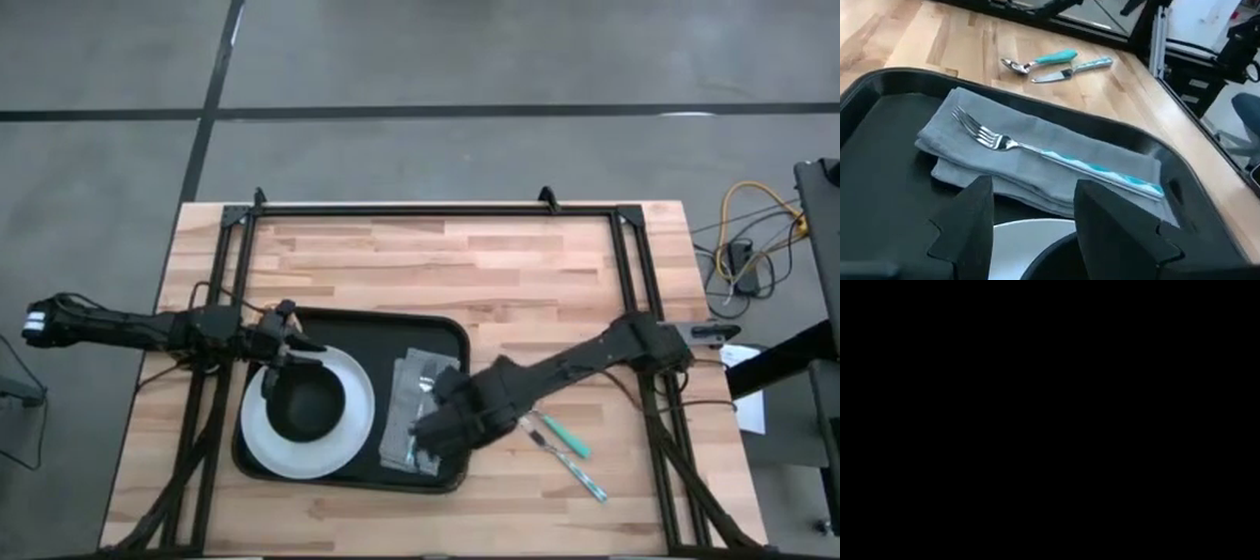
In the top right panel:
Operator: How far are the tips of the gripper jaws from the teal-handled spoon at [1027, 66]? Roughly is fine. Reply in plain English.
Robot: Straight-line range from the fingertips to the teal-handled spoon at [1027, 66]: 43 centimetres.
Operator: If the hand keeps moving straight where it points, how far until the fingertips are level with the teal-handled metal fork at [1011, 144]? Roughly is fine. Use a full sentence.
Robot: Along where the gripper points, the separation between its tips and the teal-handled metal fork at [1011, 144] is 22 centimetres.
